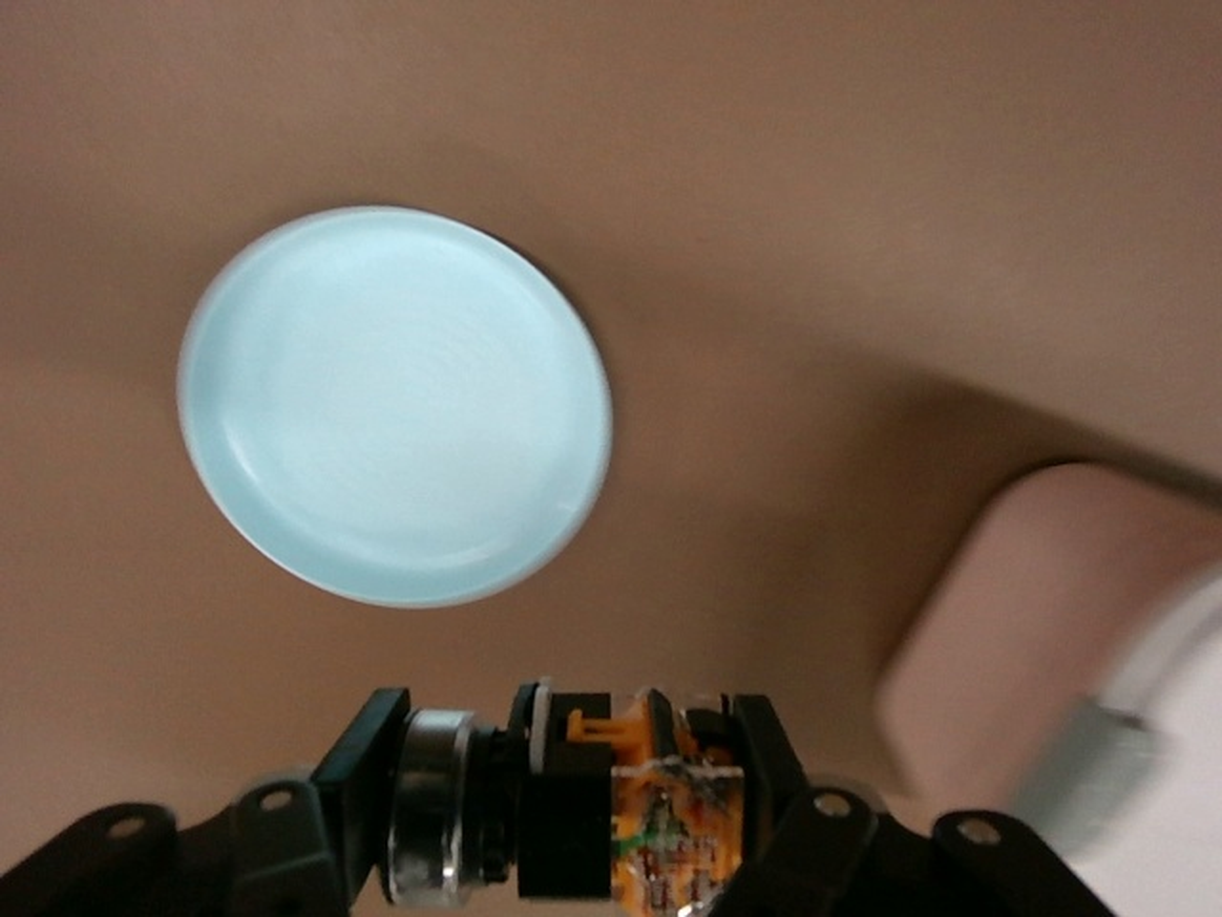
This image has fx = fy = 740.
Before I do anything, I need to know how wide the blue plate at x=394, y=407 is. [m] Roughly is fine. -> It's about 0.19 m across.
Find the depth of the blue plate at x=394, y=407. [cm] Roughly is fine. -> I'd estimate 34 cm.
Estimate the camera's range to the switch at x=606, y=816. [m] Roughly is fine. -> It's roughly 0.12 m from the lens.
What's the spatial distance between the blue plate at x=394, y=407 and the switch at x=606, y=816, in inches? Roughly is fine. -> It's about 10 in.
